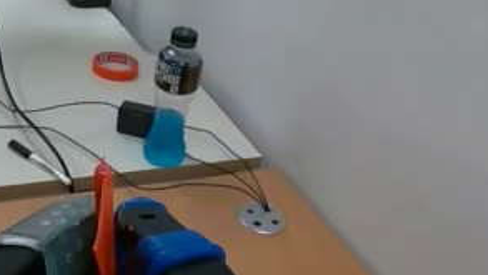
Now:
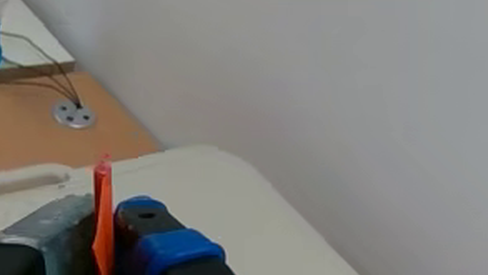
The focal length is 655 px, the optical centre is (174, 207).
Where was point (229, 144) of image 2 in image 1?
[451, 265]
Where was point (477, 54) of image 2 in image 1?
out of view
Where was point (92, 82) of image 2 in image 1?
[282, 182]
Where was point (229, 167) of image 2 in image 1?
out of view
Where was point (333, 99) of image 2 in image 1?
out of view
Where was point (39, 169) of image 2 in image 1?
out of view
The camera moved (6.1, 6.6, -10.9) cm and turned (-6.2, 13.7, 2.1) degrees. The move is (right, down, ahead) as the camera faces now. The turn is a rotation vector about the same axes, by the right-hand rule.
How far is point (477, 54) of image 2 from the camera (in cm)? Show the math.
Same point in image 1: out of view, so can't triangulate
Estimated depth ≈ 65.9 cm
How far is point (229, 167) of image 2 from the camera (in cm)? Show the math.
Same point in image 1: out of view, so can't triangulate
Estimated depth ≈ 74.5 cm
